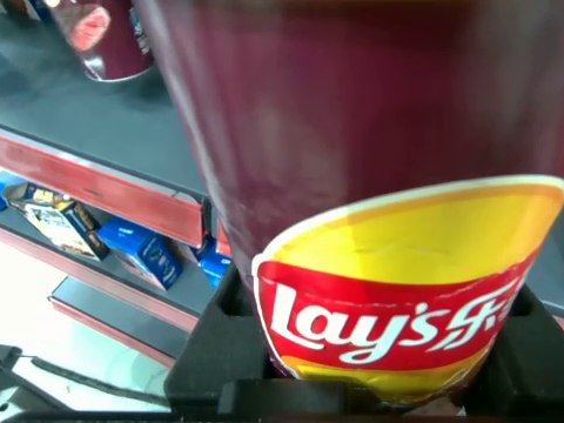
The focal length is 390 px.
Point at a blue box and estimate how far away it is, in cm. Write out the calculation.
Pixel: (140, 244)
Edges: (102, 226), (179, 274)
Size in the image = sqrt((179 - 102)**2 + (274 - 226)**2) = 91 px
Actual size ~ 15.2 cm
Depth = focal length * actual size / size in the image = 390 * 15.2 / 91 = 65.1 cm
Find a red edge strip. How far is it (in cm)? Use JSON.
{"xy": [106, 329], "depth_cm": 111.8}
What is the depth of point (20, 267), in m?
1.26
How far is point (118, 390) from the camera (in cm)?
108.3
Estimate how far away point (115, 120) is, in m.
0.38
